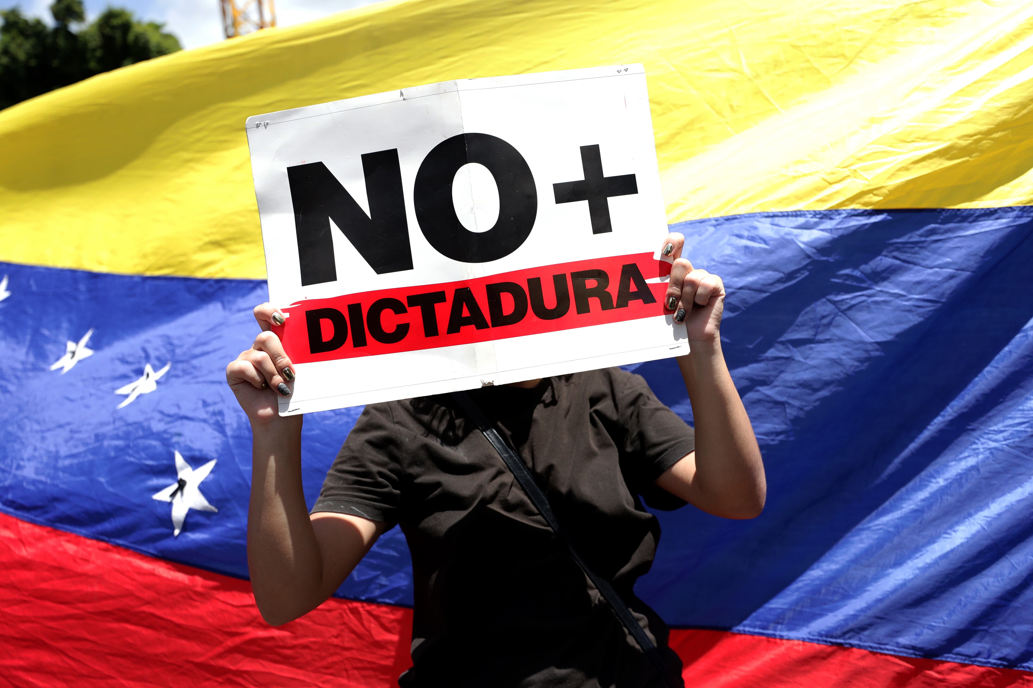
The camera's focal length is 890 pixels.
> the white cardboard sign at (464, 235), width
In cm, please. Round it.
55 cm
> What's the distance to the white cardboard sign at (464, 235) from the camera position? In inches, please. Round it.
48 in
